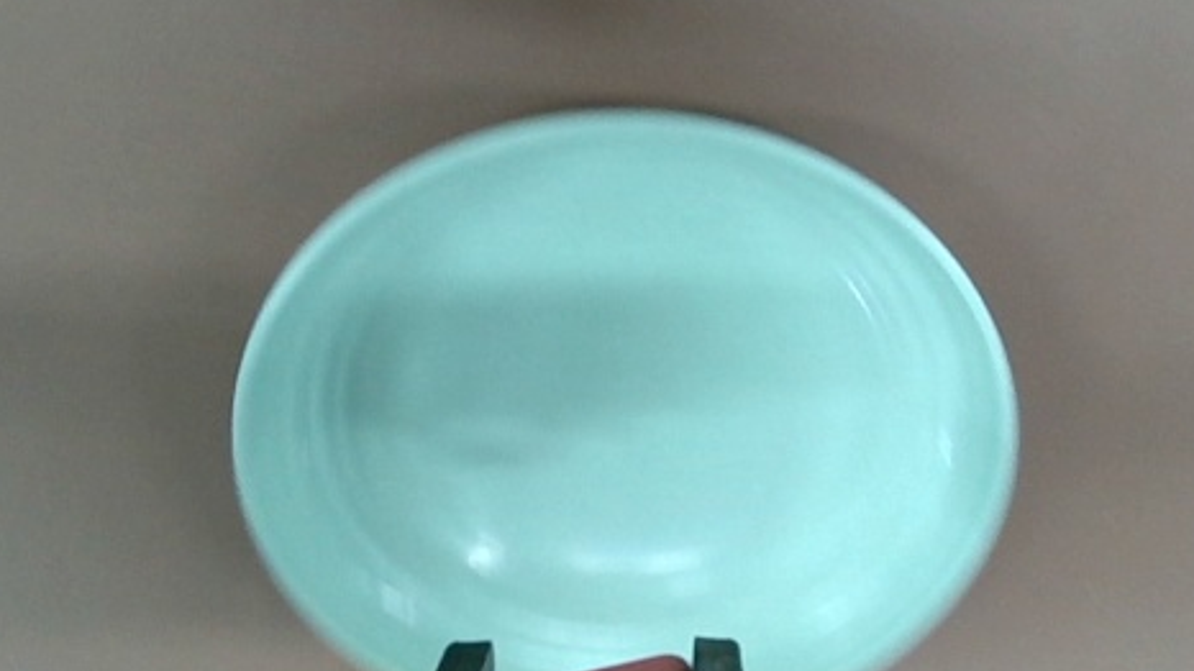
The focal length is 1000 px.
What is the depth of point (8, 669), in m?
0.32
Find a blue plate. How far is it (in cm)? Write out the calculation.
Location: (618, 385)
Edges: (239, 379), (1015, 441)
Apparent size = √((1015 − 239)² + (441 − 379)²) = 778 px
Actual size ≈ 19.1 cm
Distance from the camera = focal length × actual size ÷ apparent size = 1000 × 19.1 ÷ 778 = 24.6 cm
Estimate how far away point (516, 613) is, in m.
0.30
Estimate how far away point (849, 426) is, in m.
0.27
